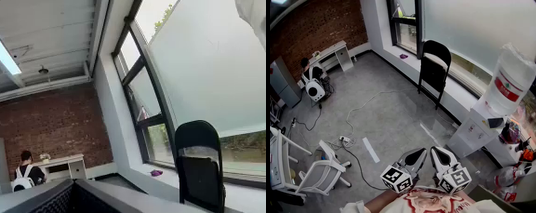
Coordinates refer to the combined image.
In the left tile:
[request] Which would the camera see as farther away: pixel <83, 71> or the folding chair at <199, 167>?
1. pixel <83, 71>
2. the folding chair at <199, 167>
[reply] 1. pixel <83, 71>
[request] Which would the camera see as farther away: pixel <154, 122> or pixel <121, 149>?
1. pixel <154, 122>
2. pixel <121, 149>
[reply] 2. pixel <121, 149>
[request] Which would the camera see as farther away: pixel <99, 90> or pixel <75, 9>?
1. pixel <75, 9>
2. pixel <99, 90>
[reply] 2. pixel <99, 90>
[request] Compute the depth of pixel <15, 3> in camera coordinates.
1. 1 foot
2. 2 feet
3. 3 feet
4. 6 feet
[reply] 3. 3 feet
[request] Camera-to-pixel <158, 35> range?
1. 5 feet
2. 11 feet
[reply] 1. 5 feet
[request] Pixel <83, 71> from the folding chair at <199, 167>, distance?
1. 3 feet
2. 7 feet
3. 5 feet
4. 11 feet
[reply] 4. 11 feet
